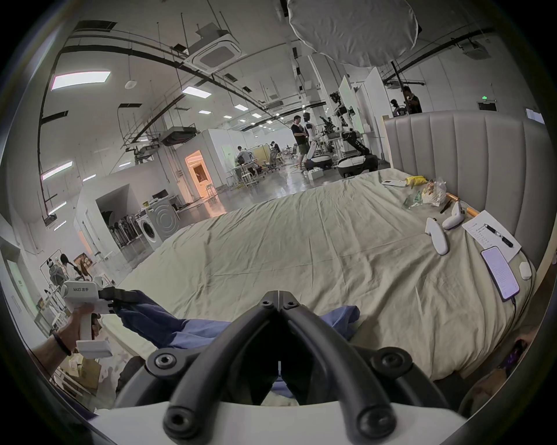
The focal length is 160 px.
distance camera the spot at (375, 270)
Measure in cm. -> Approx. 34.9 cm
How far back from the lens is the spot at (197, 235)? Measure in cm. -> Approx. 103.8 cm
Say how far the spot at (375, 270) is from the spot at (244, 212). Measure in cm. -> Approx. 93.4 cm
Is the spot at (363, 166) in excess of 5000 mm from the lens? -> No
